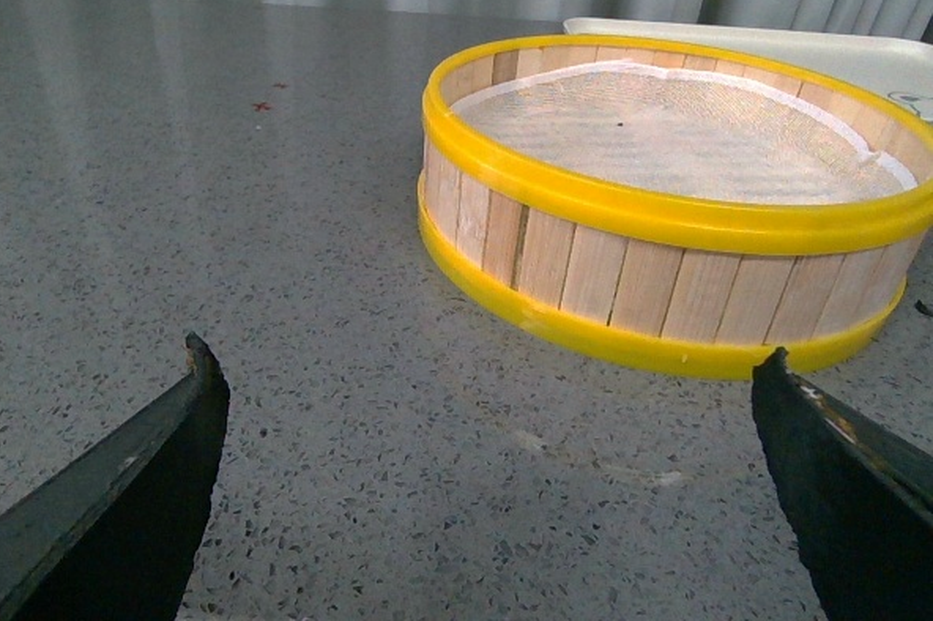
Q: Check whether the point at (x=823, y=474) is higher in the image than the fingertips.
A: no
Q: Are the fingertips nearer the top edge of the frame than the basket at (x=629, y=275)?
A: no
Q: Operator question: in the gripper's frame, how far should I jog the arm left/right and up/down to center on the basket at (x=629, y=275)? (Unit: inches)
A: right: 2.3 / down: 1.6
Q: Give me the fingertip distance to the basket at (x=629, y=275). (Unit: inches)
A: 4.8
